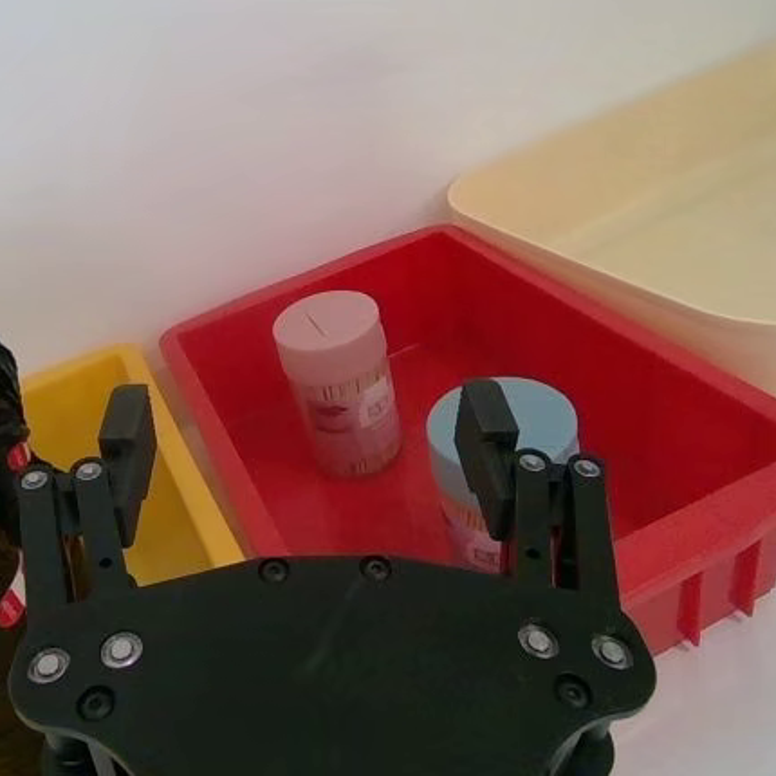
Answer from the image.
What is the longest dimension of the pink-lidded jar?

Roughly 9 cm

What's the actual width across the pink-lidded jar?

Roughly 5 cm

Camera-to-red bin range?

Roughly 21 cm

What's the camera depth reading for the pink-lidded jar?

Roughly 32 cm

